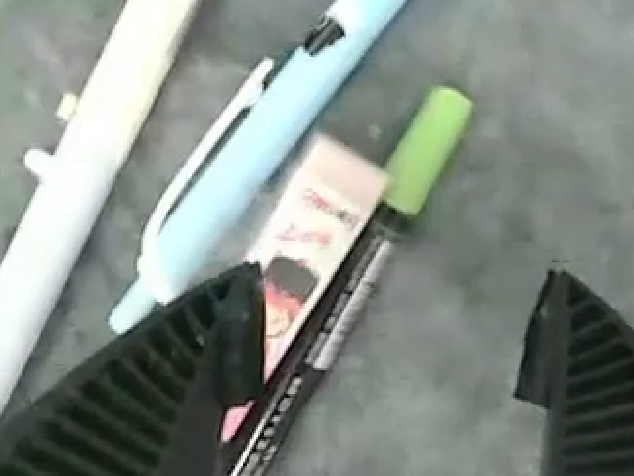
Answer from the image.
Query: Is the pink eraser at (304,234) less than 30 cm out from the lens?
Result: yes
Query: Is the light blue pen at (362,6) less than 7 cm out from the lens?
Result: no
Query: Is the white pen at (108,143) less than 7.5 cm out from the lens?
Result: no
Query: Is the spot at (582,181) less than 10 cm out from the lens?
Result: no
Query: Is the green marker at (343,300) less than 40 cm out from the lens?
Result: yes
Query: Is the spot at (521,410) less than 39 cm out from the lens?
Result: yes
